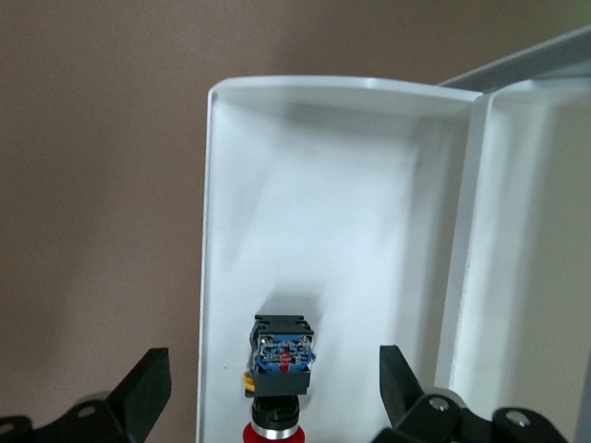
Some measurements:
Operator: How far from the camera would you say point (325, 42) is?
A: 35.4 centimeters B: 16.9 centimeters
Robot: A
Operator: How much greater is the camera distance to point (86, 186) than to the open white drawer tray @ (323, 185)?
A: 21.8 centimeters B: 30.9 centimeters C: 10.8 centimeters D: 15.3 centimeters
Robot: C
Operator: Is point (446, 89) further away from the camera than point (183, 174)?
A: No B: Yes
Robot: A
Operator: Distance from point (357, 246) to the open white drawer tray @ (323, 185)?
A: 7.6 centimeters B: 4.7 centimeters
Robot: B
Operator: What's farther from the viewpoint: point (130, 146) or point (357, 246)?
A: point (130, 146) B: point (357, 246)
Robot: A
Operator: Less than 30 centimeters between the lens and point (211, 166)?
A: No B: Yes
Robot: B
